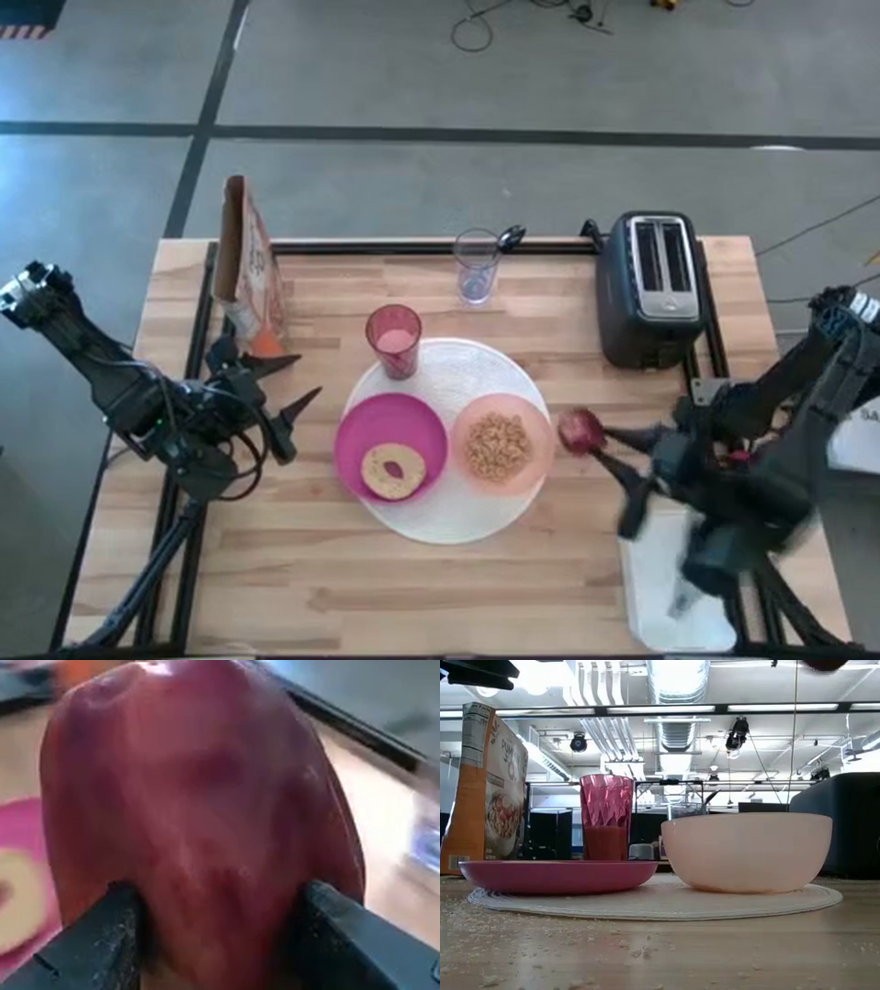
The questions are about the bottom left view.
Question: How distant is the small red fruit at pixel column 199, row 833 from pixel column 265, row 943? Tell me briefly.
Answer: It's about 0.9in.

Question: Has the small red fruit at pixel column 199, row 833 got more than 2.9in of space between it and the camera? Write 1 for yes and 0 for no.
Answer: 1

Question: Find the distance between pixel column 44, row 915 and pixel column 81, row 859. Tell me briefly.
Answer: Estimated: 14.2in.

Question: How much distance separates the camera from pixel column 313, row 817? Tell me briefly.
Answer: Estimated at 4.3in.

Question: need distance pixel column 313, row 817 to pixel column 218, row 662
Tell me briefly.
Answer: My estimate is 1.3in.

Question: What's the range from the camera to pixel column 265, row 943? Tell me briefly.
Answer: 4.1in from the camera.

